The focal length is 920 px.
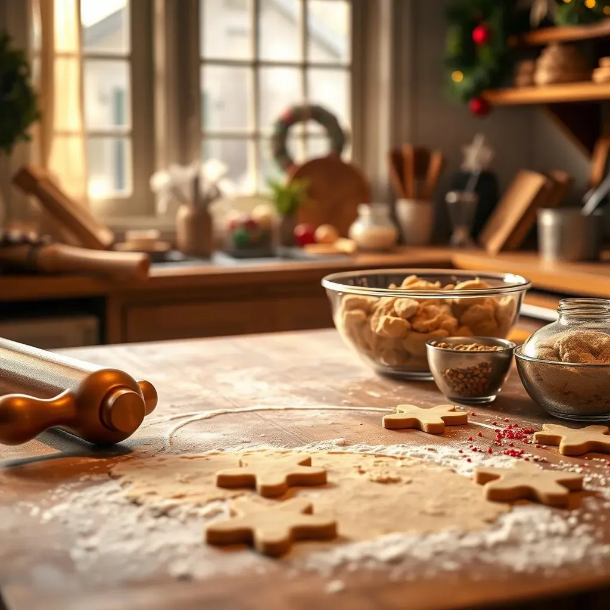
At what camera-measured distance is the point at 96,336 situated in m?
2.65

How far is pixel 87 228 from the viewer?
2.93m

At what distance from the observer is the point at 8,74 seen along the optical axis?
2.97 m

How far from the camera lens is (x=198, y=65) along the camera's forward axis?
3.51 metres

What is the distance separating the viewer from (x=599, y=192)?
3021 millimetres

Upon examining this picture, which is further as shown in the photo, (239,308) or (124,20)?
(124,20)

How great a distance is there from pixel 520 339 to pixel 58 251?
1.48 metres

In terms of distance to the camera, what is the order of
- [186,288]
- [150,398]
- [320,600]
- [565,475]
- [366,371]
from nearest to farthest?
[320,600]
[565,475]
[150,398]
[366,371]
[186,288]

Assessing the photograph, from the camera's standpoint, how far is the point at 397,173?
3.65m

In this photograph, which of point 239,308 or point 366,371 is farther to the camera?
point 239,308

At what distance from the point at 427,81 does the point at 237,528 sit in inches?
129

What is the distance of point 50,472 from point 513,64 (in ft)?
10.8

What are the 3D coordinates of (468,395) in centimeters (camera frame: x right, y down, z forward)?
(21, 12, 119)

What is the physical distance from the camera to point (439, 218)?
3.86 metres

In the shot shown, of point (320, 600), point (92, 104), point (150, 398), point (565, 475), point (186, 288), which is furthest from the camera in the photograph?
point (92, 104)

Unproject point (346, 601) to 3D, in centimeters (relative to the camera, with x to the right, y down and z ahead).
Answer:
(3, 20, 64)

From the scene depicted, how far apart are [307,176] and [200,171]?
1.64 ft

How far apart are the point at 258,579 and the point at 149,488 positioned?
220 mm

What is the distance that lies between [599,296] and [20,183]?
1.80 meters

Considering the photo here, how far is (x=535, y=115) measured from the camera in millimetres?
3975

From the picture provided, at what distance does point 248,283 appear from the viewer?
111 inches

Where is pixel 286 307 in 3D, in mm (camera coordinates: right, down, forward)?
(-57, 7, 2891)

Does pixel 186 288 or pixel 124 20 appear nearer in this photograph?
pixel 186 288
